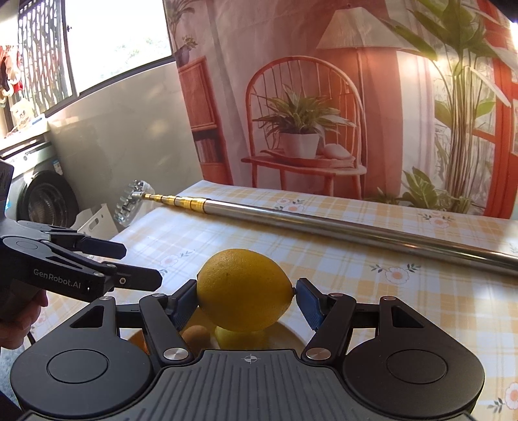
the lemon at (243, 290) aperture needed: 49 mm.
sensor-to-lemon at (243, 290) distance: 116 mm.
